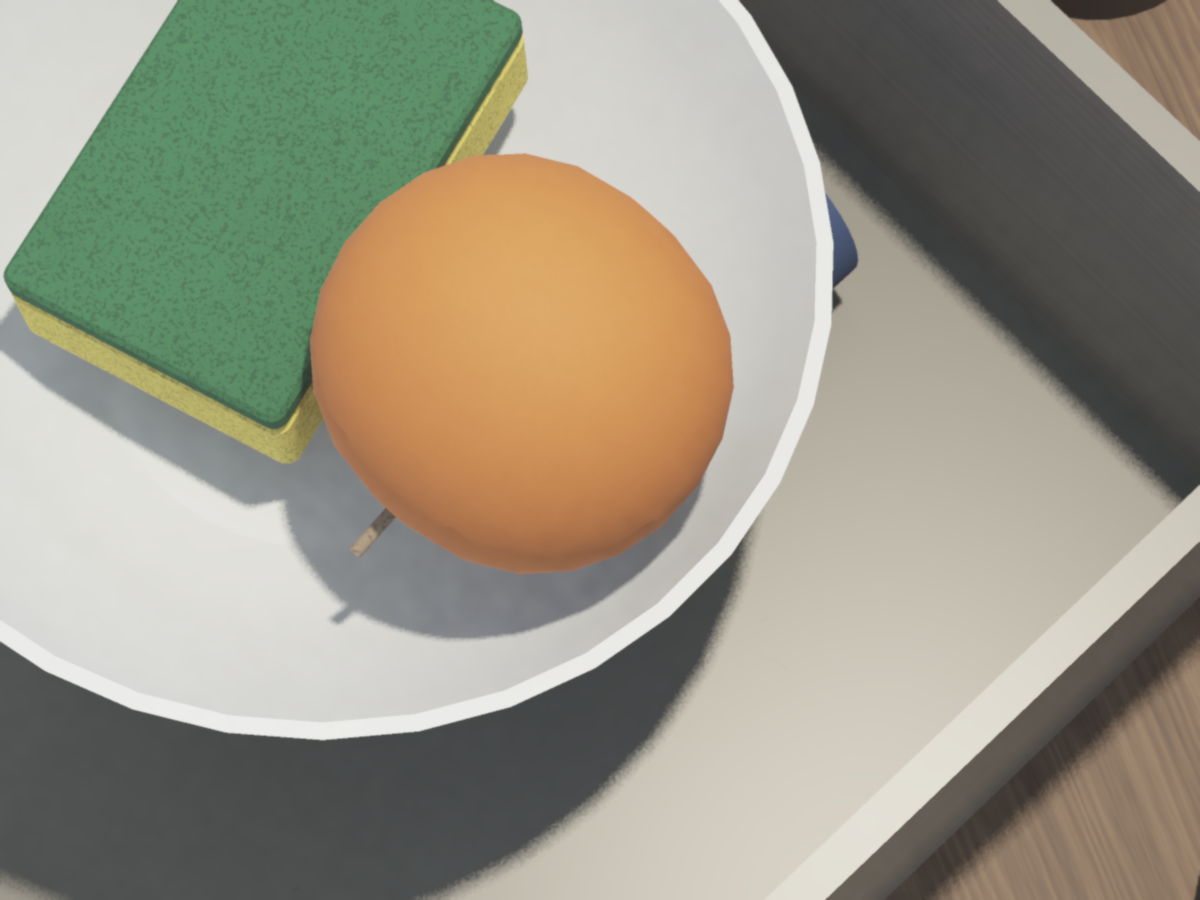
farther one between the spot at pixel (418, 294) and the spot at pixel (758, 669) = spot at pixel (758, 669)
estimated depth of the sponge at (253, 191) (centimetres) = 64
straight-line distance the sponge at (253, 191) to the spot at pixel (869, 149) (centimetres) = 16
